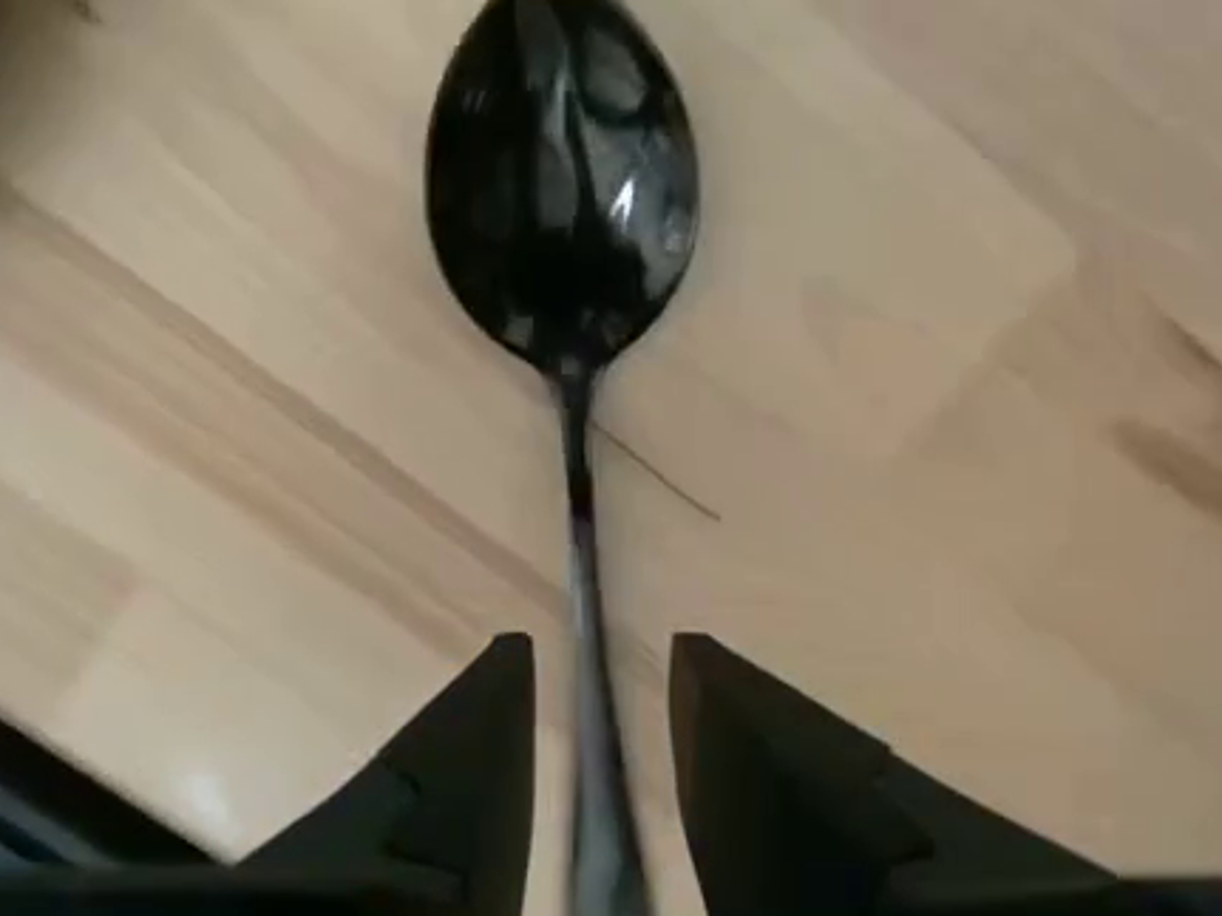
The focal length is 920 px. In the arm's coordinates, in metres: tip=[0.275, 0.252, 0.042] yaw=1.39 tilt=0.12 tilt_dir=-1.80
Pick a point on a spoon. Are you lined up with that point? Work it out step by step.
Spoon: pixel (565, 197)
Where the gripper would land: (623, 527)
Gap right in the picture ≈ -0.010 m
Gap up in the picture ≈ 0.052 m
Picture right, in the arm's axes = (cos(yaw), sin(yaw)) = (cos(1.39), sin(1.39)) = (0.180, 0.984)
Picture up, in the arm's axes = (-sin(yaw), cos(yaw)) = (-0.984, 0.180)
Move = gap right × picture right + gap up × picture up = -0.010 × (0.180, 0.984) + 0.052 × (-0.984, 0.180) = (-0.053, 0.000) m
Goal = tip + move = (0.275, 0.252) + (-0.053, 0.000) = (0.222, 0.252) m
Distance to move = √((-0.053)² + 0.000²) = 0.053 m
Lined up (within 0.02 m)? 0.053 ≥ 0.02, so no
